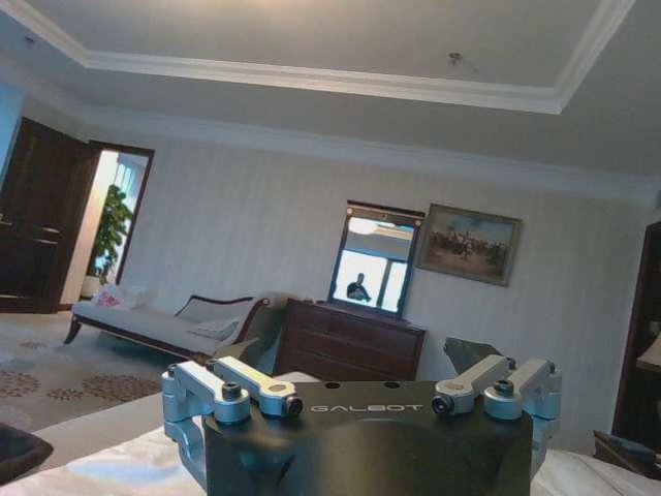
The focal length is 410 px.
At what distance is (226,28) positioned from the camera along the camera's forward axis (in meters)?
2.759

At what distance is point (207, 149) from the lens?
4372mm

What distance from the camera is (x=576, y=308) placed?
10.888ft

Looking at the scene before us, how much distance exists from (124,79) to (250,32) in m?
1.687

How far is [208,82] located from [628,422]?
13.920 ft

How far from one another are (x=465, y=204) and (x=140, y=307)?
10.822 feet

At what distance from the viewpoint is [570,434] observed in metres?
3.201

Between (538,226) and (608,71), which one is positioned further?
(538,226)

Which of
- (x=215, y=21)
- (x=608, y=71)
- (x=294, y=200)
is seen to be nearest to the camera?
(x=608, y=71)

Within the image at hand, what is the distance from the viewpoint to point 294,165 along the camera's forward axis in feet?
13.450

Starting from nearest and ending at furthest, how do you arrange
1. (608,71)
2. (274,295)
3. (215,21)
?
(608,71)
(215,21)
(274,295)

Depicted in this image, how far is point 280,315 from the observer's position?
139.84 inches

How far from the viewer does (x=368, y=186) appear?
3.887 metres

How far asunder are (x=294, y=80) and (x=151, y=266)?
2.524m

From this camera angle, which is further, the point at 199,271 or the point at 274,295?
the point at 199,271

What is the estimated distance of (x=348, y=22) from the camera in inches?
94.80

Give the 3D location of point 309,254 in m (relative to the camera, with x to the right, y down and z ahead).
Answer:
(-0.207, 0.017, 3.937)

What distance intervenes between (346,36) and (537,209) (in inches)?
85.52

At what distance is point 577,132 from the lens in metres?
2.843

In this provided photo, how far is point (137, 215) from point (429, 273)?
3.176 m

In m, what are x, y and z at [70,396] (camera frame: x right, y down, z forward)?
(-1.646, 0.908, 2.555)

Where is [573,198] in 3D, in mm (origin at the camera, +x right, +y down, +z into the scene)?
(2071, -461, 3435)

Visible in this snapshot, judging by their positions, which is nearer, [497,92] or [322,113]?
[497,92]
